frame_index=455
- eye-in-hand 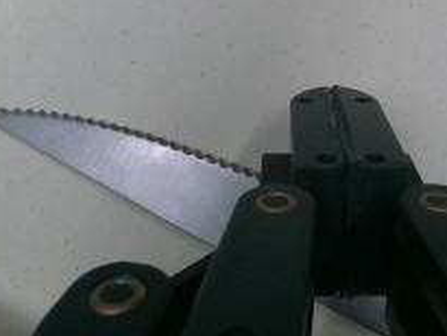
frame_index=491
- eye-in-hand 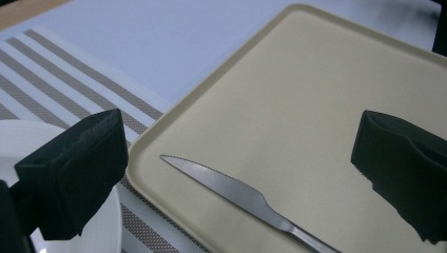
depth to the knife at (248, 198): 19.7 centimeters
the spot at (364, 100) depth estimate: 27.8 centimeters
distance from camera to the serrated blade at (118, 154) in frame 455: 11.8 centimeters
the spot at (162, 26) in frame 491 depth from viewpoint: 33.7 centimeters
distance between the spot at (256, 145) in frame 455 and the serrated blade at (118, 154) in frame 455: 3.3 centimeters
